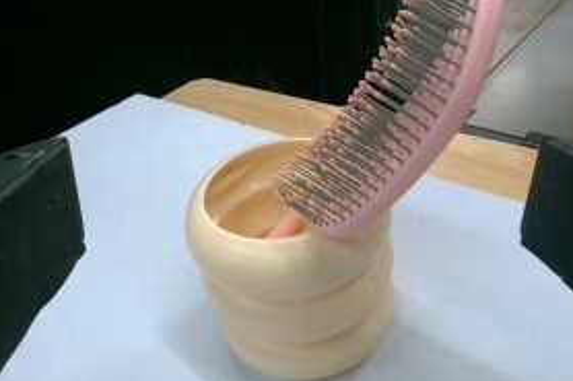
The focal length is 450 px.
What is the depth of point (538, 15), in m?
2.364
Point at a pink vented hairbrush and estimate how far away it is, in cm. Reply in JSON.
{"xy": [355, 167], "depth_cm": 15.7}
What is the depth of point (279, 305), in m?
0.208
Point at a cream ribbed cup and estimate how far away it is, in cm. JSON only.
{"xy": [297, 289], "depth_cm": 19.5}
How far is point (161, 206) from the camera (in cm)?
39.3
